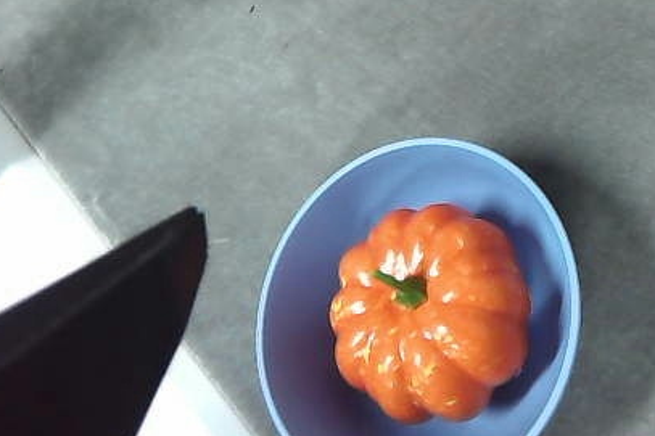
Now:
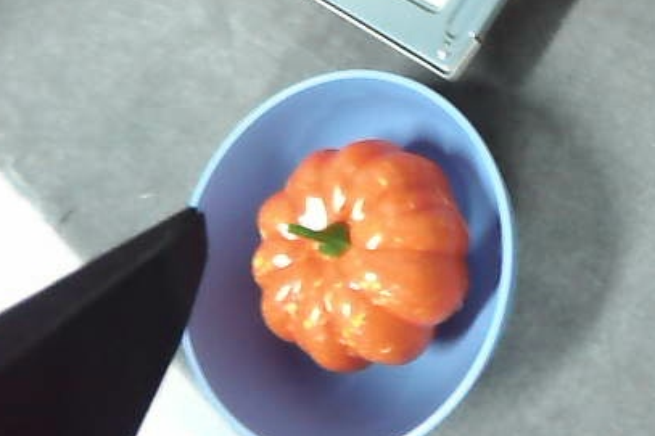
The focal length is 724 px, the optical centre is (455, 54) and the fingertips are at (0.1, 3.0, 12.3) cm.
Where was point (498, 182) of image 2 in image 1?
[563, 256]
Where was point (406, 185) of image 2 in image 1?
[480, 248]
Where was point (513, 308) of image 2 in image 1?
[569, 381]
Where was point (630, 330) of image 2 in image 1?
out of view
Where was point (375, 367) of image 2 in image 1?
[437, 421]
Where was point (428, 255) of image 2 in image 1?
[497, 315]
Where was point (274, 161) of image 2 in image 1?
[353, 217]
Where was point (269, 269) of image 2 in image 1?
[347, 314]
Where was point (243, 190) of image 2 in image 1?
[324, 241]
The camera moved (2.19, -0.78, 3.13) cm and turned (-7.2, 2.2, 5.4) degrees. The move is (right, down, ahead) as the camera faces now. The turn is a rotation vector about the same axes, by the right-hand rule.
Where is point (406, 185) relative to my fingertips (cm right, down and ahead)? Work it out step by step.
Match in image 1: (480, 248)
Lens distortion: small
Corrected for the turn = (480, 248) rotated by (7.2, -2.2, -5.4) degrees = (465, 151)
Parallax in x = 465 - 406 = 59 px
Pixels from centre = 465 - 455 = 10 px
Depth = (focal length × move right - pixels from centre × move ahead) / parallax = (724 × 2.19 - 10 × 3.13) / 59 = (1585.56 - 31.3) / 59 = 1554.26 / 59 = 26.3 cm
Right of the camera = (x - centre x) × depth / focal length = (406 - 455) × 26.3 / 724 = -1.8 cm
Down from the camera = (y - centre y) × depth / focal length = (185 - 54) × 26.3 / 724 = 4.8 cm
Offset = (right, down, depth) - fingertips = (-1.8, 4.8, 26.3) - (0.1, 3.0, 12.3) = (-1.9, 1.8, 14.0) cm
Between the fingers? no
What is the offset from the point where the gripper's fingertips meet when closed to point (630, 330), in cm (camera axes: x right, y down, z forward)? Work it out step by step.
Match in image 1: out of view, so can't triangulate
Depth ≈ 26.6 cm
Right of the camera = (x - centre x) × depth / focal length = (630 - 455) × 26.6 / 724 = 6.4 cm
Down from the camera = (y - centre y) × depth / focal length = (330 - 54) × 26.6 / 724 = 10.1 cm
Offset = (right, down, depth) - fingertips = (6.4, 10.1, 26.6) - (0.1, 3.0, 12.3) = (6.3, 7.1, 14.3) cm
Between the fingers? no
